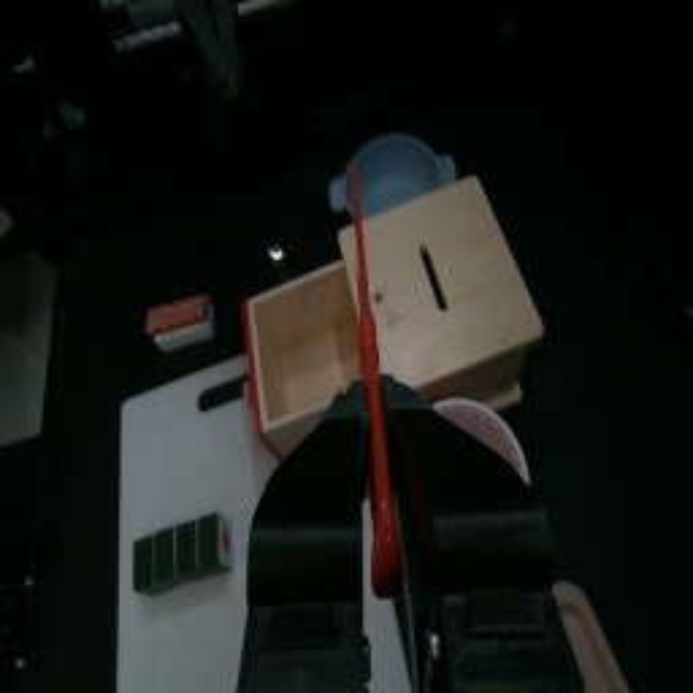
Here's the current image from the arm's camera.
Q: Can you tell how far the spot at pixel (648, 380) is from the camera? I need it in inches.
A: Depth: 18.1 inches.
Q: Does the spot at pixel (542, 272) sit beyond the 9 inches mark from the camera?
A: Yes
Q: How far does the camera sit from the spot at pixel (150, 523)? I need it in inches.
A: Depth: 18.3 inches.
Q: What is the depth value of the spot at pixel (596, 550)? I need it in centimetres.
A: The camera is 39.7 centimetres from the spot at pixel (596, 550).
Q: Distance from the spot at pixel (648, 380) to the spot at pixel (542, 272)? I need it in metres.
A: It's about 0.151 metres.
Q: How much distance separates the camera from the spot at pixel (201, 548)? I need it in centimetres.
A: Roughly 41.0 centimetres from the viewpoint.
